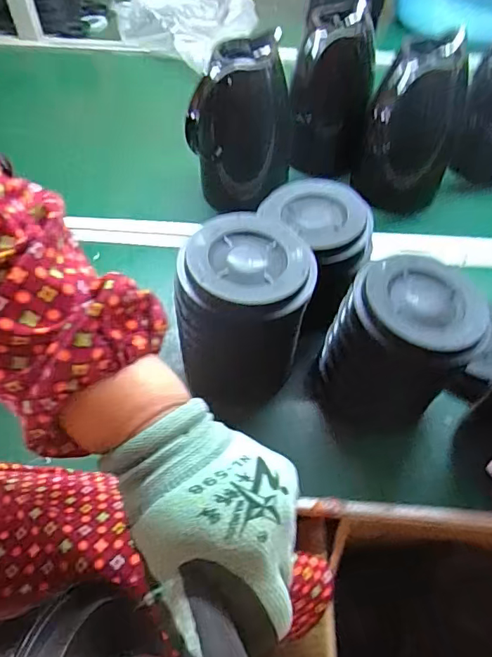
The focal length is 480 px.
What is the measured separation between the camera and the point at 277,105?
636mm

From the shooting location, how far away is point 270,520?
0.222m

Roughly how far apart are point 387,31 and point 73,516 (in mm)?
1178

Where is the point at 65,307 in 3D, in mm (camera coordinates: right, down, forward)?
(-91, -11, 243)

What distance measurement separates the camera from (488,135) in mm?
713

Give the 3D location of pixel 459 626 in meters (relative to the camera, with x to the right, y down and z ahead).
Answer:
(0.222, 0.310, 0.503)

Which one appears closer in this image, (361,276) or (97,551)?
(97,551)

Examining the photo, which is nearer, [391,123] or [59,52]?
[391,123]

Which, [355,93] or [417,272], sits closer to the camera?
[417,272]

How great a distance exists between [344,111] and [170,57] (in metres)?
0.411

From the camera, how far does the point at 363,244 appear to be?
1.635ft

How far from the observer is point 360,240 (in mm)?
493

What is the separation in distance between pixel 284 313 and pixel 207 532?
220mm

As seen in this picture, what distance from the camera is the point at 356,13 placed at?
0.655 meters

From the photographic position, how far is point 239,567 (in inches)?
8.32

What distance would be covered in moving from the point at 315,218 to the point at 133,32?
72.7 centimetres

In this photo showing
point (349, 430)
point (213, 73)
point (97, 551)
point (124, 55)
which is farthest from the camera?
point (124, 55)

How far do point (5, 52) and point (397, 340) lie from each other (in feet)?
3.425

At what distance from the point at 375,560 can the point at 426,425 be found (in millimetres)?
176

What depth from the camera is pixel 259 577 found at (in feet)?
0.692

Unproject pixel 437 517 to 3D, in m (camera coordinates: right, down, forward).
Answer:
(0.179, 0.176, 0.452)

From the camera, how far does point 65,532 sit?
12.39 inches

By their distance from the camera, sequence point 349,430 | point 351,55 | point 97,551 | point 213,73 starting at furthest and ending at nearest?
point 351,55
point 213,73
point 349,430
point 97,551
